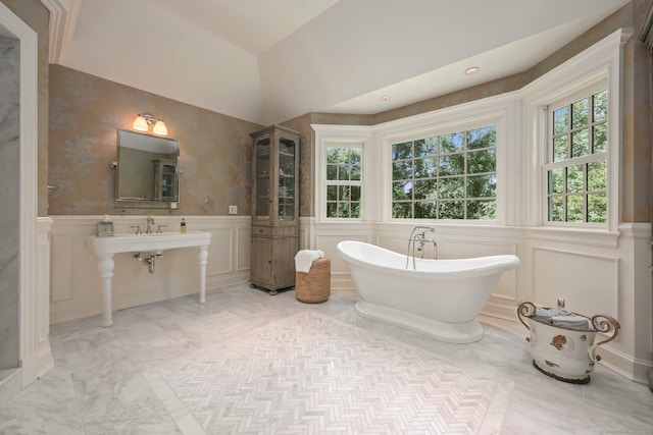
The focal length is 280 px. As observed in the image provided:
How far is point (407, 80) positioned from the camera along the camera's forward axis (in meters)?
2.93

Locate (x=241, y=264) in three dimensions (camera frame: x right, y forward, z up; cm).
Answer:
(-125, 413, -69)

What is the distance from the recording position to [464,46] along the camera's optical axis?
244 cm

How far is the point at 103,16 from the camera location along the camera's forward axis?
8.39 feet

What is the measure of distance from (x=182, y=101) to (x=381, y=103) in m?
2.47

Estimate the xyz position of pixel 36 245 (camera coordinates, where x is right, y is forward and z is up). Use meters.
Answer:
(-1.81, 1.76, -0.17)

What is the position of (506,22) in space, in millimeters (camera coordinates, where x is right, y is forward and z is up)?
(1398, 2188, 1513)

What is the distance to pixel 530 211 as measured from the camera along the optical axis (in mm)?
2717

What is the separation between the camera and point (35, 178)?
173 cm

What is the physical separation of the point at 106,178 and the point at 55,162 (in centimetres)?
40

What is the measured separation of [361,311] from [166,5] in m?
3.56

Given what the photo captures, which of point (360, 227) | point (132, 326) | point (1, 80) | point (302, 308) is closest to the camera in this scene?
point (1, 80)

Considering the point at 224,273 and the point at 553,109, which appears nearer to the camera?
the point at 553,109

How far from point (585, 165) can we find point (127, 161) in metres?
4.34

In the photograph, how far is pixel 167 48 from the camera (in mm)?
3006

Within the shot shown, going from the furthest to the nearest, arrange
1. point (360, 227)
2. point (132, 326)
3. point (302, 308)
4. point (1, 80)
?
point (360, 227), point (302, 308), point (132, 326), point (1, 80)

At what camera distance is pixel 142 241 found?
2732 mm

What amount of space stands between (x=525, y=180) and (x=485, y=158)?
1.69 feet

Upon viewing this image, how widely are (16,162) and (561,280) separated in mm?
3902

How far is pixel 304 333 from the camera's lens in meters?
2.44

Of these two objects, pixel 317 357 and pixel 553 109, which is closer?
pixel 317 357

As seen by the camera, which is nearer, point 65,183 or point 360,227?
point 65,183

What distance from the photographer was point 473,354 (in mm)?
2111
